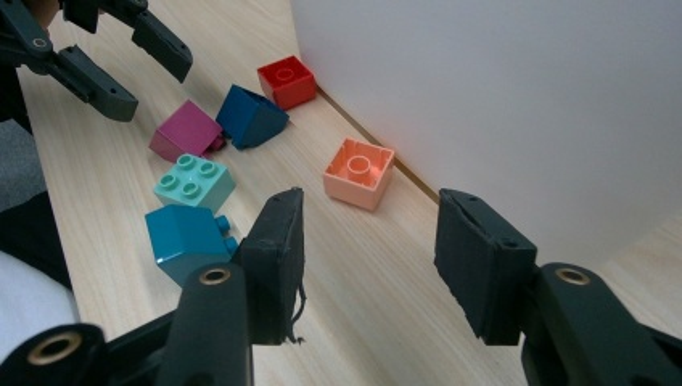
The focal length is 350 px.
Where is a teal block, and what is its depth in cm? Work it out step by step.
Position in the image: (195, 185)
Edges: (163, 177), (231, 188)
Size in the image = √((231 - 163)² + (188 - 177)²) = 69 px
Real size ≈ 3.8 cm
Depth = focal length × real size / size in the image = 350 × 3.8 / 69 = 19.3 cm
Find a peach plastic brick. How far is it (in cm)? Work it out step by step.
Position in the image: (359, 172)
Edges: (348, 201), (369, 143)
Size in the image = √((369 - 348)² + (201 - 143)²) = 62 px
Real size ≈ 3.6 cm
Depth = focal length × real size / size in the image = 350 × 3.6 / 62 = 20.3 cm
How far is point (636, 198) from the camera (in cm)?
10.9
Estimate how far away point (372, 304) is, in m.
0.172
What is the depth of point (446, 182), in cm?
18.2
